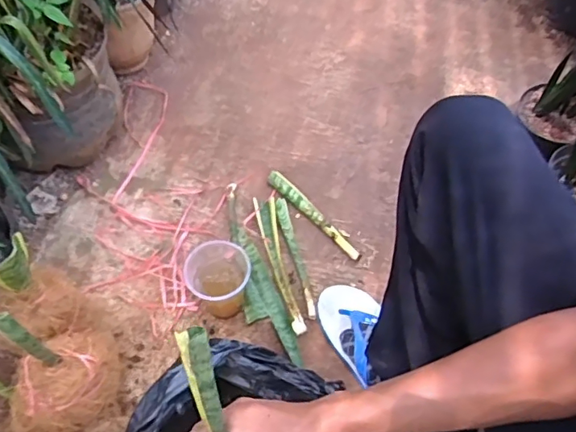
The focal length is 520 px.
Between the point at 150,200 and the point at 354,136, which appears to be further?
the point at 354,136

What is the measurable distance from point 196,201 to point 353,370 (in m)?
0.399

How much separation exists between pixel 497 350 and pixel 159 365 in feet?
1.724

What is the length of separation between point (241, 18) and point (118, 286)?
0.707 metres

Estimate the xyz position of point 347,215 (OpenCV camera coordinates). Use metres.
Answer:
(0.107, -0.001, 0.929)

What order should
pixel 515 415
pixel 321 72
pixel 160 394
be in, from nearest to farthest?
1. pixel 515 415
2. pixel 160 394
3. pixel 321 72

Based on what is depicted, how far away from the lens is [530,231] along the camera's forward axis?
17.90 inches

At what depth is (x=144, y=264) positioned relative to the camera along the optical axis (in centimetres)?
86.6

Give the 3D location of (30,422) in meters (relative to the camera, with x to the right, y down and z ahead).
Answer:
(-0.320, 0.257, 0.667)

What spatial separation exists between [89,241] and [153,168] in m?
0.180

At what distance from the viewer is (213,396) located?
41.8 cm

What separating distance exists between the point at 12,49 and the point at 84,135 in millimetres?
306

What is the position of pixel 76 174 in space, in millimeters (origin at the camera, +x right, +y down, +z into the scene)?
(-378, -74, 956)

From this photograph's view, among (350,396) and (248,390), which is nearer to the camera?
(350,396)

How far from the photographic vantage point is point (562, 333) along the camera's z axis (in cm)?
39.0

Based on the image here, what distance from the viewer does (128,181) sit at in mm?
950

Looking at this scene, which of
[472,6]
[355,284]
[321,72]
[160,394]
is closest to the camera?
[160,394]

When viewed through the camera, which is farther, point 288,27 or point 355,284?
point 288,27

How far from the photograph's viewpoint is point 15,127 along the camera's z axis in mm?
623

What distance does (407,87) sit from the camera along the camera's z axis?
3.641 ft

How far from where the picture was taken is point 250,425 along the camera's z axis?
17.66 inches

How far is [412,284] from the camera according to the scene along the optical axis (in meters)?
0.605

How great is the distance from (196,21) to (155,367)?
789 mm
